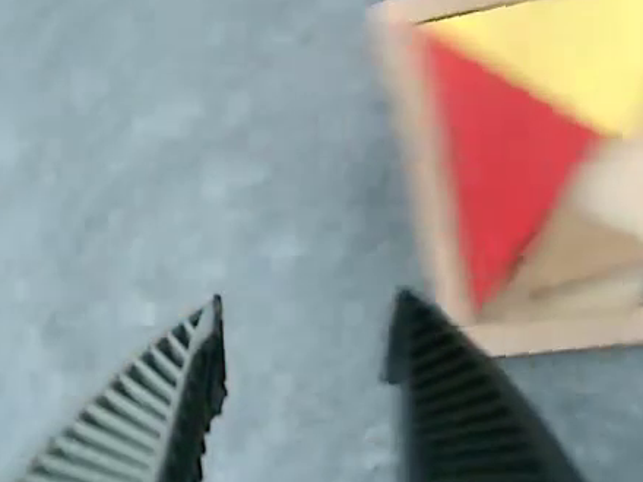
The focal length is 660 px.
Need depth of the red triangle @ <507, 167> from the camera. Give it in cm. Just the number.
18.9
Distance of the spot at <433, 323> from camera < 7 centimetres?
no
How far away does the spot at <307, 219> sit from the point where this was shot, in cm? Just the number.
19.3
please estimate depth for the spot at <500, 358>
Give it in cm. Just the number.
19.4
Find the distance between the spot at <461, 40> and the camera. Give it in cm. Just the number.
18.8
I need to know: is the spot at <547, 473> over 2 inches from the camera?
yes
